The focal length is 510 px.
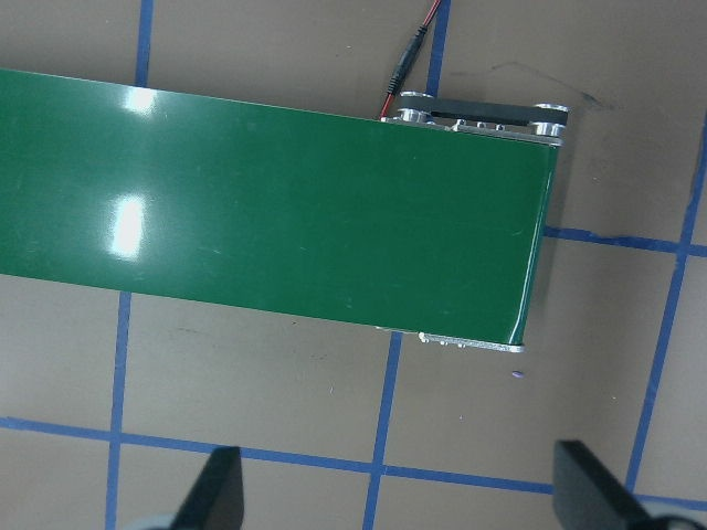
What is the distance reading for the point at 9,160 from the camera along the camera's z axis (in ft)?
1.224

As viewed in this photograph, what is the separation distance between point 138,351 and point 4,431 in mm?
154

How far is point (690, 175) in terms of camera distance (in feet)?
1.439

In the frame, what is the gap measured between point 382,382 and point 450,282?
134mm

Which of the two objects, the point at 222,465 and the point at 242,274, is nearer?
the point at 222,465

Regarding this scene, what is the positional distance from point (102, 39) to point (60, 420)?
13.53 inches

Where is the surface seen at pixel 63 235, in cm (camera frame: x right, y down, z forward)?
(-22.0, -2.1, 38.1)

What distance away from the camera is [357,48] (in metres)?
0.424

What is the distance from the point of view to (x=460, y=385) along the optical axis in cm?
46.8

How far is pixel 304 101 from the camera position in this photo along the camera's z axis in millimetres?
430

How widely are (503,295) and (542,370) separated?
0.404 ft

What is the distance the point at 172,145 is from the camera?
372mm

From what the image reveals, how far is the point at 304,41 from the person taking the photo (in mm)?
423

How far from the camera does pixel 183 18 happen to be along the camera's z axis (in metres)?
0.421

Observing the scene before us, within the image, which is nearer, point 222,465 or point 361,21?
point 222,465

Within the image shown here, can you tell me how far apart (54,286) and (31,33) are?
0.706 ft

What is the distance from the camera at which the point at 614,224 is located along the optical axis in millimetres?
445

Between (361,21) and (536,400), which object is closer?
(361,21)

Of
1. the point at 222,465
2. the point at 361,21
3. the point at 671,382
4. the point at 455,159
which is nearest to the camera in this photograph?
the point at 222,465

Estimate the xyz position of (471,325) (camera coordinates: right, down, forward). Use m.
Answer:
(0.086, 0.046, 0.388)

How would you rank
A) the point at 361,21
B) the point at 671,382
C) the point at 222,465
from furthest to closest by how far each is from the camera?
the point at 671,382
the point at 361,21
the point at 222,465

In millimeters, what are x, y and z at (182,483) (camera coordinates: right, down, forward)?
(-166, 208, 484)

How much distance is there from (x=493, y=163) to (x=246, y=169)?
180 millimetres
